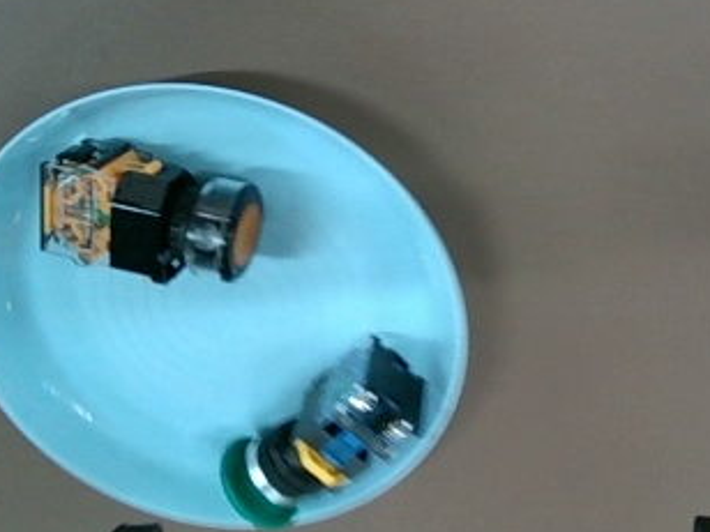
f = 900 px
From where this photo was taken, how far away is the green-capped switch at 323,447? No need to be exact.
Answer:
33 cm
How far back from the lens is the orange switch at 150,215? No need to be exact.
Answer:
30 cm
Which of the two, pixel 676,226 or pixel 215,383, is further from the camera?
Answer:
Pixel 215,383
Now find how far the orange switch at 150,215 is from the green-capped switch at 323,447. No need to be exact.
Answer:
10 cm
